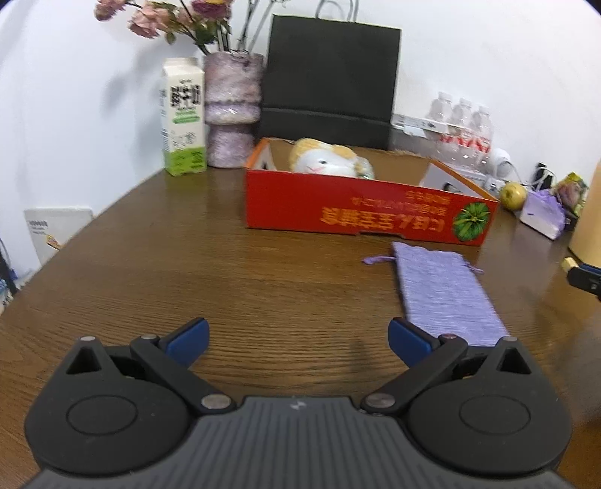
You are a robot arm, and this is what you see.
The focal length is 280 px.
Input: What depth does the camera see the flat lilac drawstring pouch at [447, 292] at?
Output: approximately 9.3 in
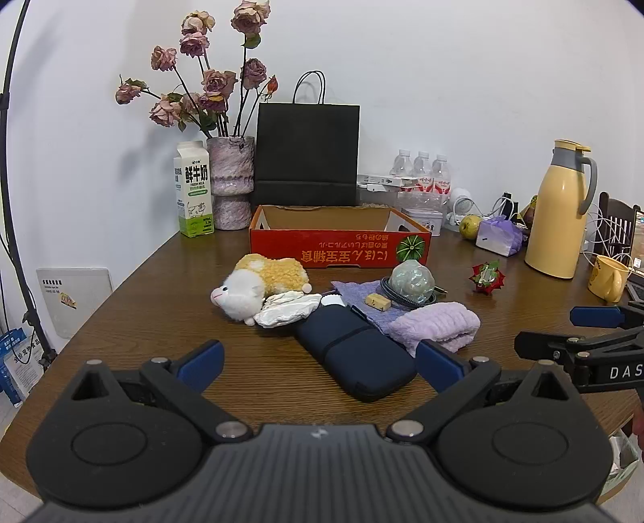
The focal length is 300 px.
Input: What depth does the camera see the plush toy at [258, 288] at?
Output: approximately 14.2 in
